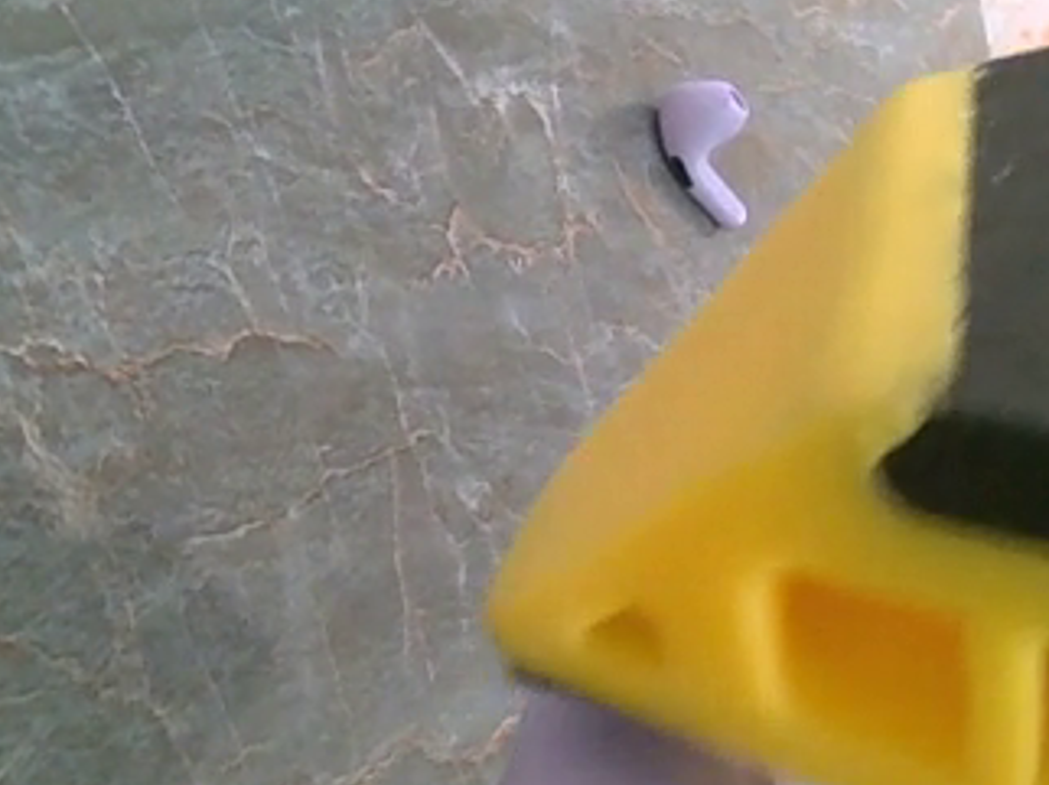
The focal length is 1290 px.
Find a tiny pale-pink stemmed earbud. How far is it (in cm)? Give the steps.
Position in the image: (698, 118)
Edge pixels: (702, 83), (702, 206)
Size in pixels = 206 - 83 = 123 px
Actual size ~ 2.4 cm
Depth = focal length * actual size / size in pixels = 1290 * 2.4 / 123 = 25.2 cm
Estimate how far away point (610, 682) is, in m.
0.071
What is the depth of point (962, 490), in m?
0.048
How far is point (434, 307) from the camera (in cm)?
17.7
